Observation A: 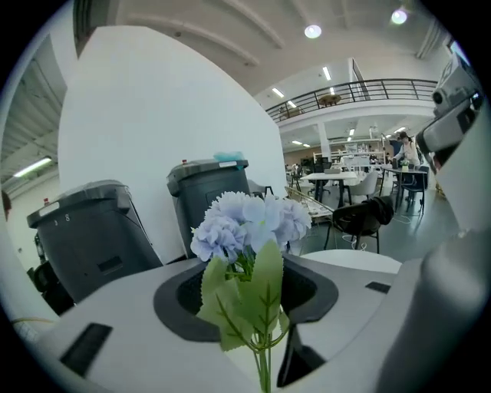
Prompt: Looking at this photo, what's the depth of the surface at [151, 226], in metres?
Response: 1.01

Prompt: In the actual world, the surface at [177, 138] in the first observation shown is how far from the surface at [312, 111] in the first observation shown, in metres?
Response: 4.81

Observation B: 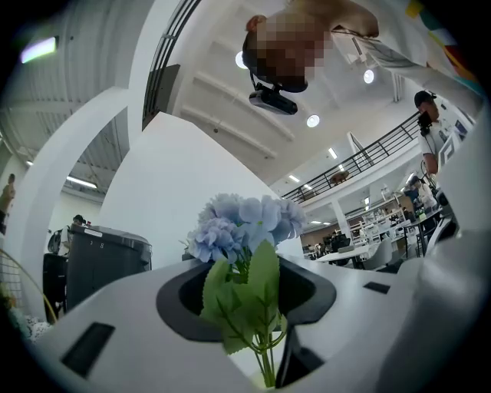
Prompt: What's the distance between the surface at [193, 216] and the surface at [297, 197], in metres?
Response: 5.22

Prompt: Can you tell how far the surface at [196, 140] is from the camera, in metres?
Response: 2.16

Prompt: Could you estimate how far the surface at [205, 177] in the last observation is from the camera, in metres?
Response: 1.95

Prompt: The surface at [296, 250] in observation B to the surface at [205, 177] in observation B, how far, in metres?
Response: 2.75

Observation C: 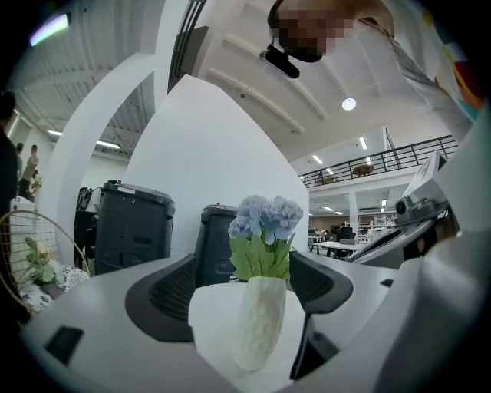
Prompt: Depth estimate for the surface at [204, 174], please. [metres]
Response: 1.66

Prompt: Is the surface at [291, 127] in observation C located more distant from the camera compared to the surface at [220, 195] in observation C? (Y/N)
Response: Y

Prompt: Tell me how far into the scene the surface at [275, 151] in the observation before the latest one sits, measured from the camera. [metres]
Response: 6.52

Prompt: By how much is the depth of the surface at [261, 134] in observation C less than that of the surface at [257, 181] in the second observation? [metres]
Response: 0.44

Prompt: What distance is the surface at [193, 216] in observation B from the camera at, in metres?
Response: 1.56

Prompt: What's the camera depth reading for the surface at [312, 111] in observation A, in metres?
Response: 3.45

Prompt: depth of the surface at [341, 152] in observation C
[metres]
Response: 4.87

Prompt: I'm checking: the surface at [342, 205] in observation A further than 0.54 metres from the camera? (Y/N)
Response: Y

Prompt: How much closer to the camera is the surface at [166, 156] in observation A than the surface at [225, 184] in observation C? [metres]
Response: 0.73

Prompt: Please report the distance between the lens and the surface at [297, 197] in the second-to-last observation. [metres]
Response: 5.53

